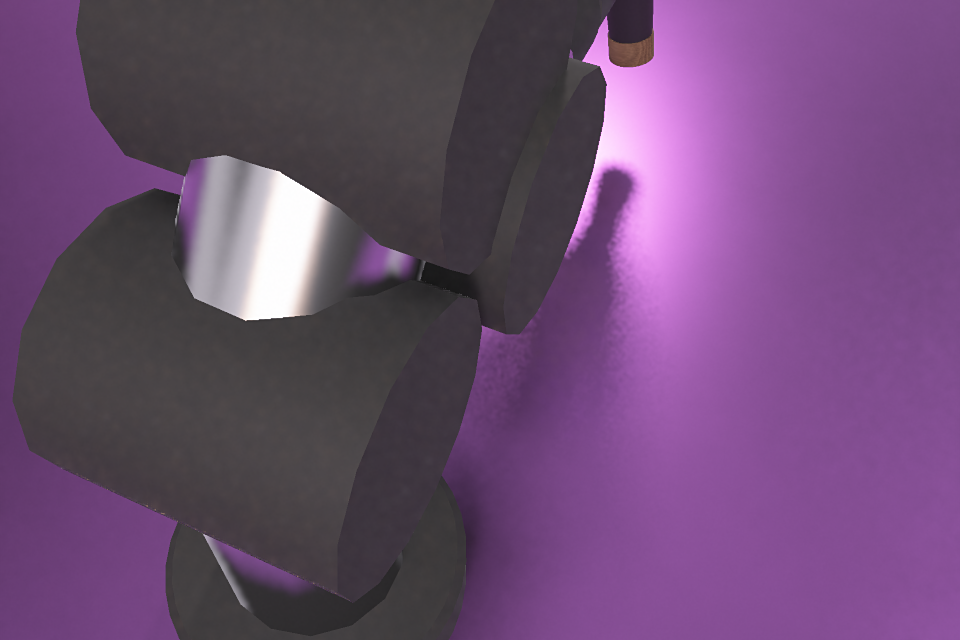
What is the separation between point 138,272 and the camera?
271mm

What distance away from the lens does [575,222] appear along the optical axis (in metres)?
0.387

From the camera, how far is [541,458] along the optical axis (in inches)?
19.06

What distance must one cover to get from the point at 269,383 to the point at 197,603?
0.628ft

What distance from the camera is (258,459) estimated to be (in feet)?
0.828

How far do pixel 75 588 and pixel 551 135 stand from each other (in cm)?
32.3

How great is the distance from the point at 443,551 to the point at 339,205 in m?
0.214

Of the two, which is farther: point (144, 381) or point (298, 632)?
point (298, 632)

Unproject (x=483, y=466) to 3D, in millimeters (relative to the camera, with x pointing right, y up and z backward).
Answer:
(2, -78, -481)

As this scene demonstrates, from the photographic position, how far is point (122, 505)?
463 millimetres

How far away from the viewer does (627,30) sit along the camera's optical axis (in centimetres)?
57.6

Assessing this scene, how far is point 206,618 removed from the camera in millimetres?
394

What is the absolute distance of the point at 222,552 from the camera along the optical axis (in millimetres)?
340

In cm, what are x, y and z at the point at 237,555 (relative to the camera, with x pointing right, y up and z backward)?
(-8.8, -8.6, -32.8)

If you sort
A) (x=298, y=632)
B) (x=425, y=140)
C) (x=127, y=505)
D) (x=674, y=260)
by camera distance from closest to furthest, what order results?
(x=425, y=140), (x=298, y=632), (x=127, y=505), (x=674, y=260)

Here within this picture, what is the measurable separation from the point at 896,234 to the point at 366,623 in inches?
16.58

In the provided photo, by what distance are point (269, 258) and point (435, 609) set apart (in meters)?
0.207

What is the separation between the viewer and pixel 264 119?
24.1 centimetres

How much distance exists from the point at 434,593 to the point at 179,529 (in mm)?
123

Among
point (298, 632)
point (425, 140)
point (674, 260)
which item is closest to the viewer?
point (425, 140)

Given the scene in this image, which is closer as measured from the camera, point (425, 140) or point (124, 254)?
point (425, 140)

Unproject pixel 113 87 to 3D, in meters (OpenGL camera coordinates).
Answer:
(-0.104, 0.066, -0.257)
